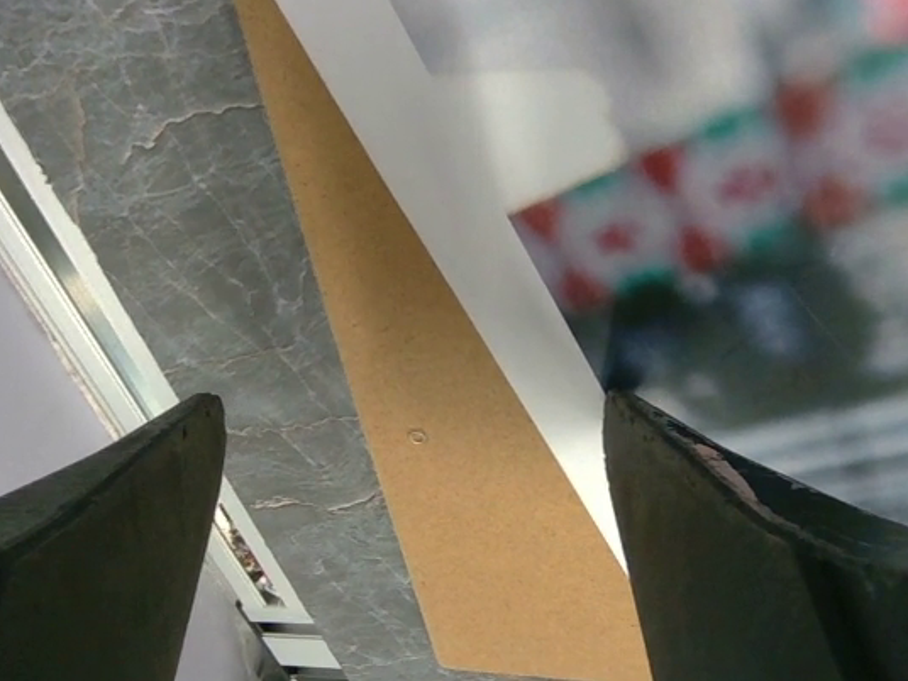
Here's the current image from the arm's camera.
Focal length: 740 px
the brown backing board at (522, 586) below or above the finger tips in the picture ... below
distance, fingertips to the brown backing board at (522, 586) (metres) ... 0.08
